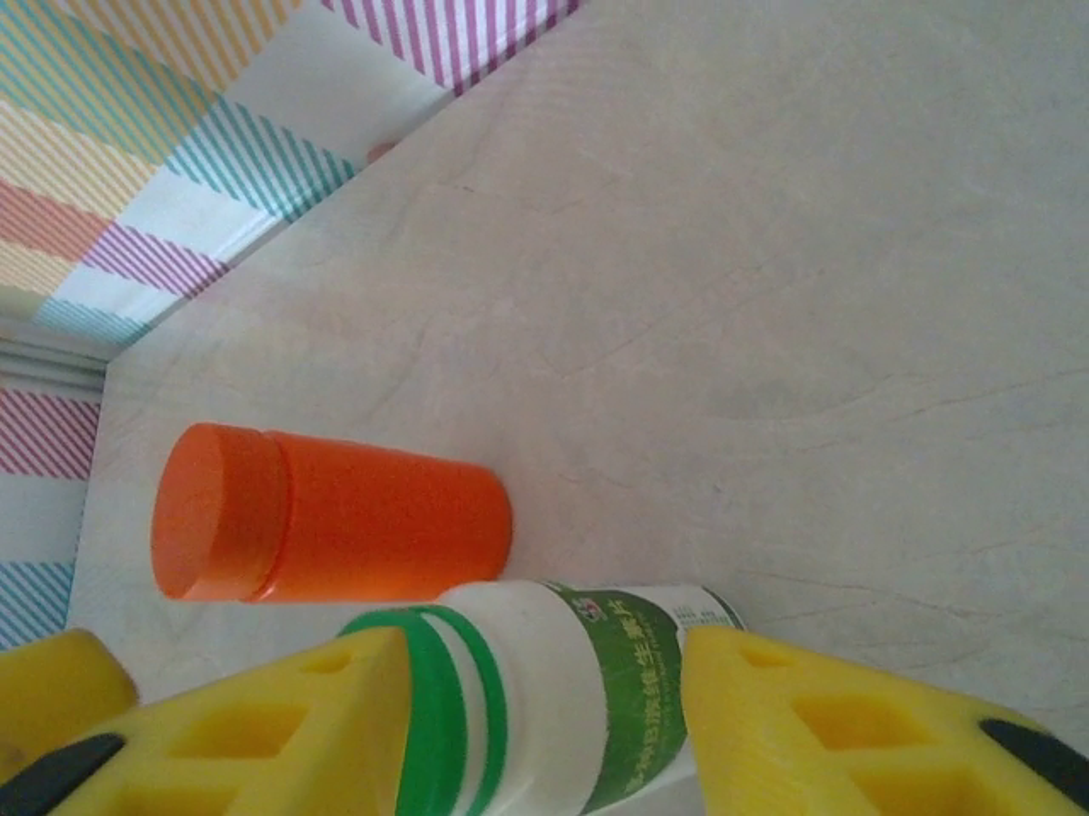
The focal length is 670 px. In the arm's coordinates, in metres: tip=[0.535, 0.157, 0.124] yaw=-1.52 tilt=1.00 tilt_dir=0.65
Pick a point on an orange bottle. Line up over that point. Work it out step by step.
Orange bottle: pixel (266, 517)
Where the gripper would land: (825, 643)
Gap right in the image ≈ -0.110 m
Gap up in the image ≈ 0.034 m
Image right, in the arm's axes = (cos(yaw), sin(yaw)) = (cos(-1.52), sin(-1.52)) = (0.051, -0.999)
Image up, in the arm's axes = (-sin(yaw), cos(yaw)) = (0.999, 0.051)
Move = gap right × image right + gap up × image up = -0.110 × (0.051, -0.999) + 0.034 × (0.999, 0.051) = (0.028, 0.112) m
Goal = tip + move = (0.535, 0.157) + (0.028, 0.112) = (0.563, 0.269) m
Length of the move = √(0.028² + 0.112²) = 0.115 m
Already lined up (within 0.02 m)? 0.115 ≥ 0.02, so no
